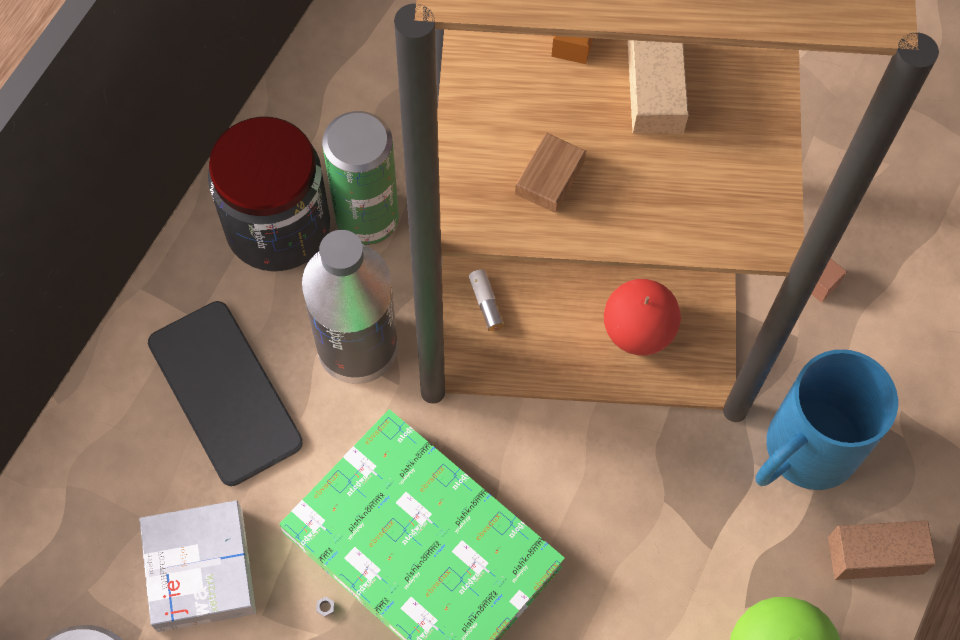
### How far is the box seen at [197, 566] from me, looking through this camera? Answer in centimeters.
111.5

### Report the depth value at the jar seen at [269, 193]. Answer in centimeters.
114.1

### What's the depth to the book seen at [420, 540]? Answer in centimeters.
112.3

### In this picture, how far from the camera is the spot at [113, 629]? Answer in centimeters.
112.4

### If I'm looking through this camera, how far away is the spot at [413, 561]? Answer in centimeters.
111.7

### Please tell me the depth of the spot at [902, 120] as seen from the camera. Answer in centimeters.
76.4

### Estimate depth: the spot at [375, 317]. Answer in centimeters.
109.6

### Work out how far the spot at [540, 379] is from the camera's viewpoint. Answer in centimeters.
119.9

